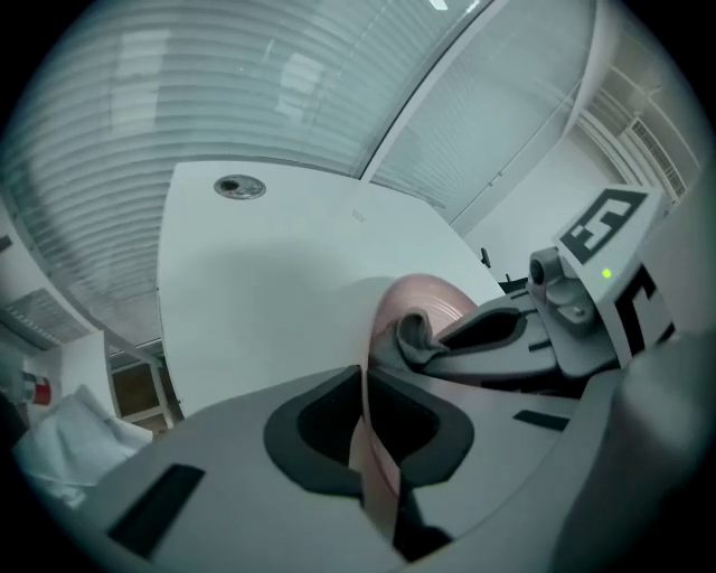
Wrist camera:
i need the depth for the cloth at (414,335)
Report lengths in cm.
around 13 cm
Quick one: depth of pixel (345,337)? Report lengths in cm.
around 14 cm
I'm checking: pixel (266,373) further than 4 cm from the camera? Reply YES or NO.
YES
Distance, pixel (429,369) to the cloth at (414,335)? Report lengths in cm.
around 3 cm
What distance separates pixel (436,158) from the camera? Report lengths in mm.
around 471 mm
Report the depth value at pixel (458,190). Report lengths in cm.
around 77 cm
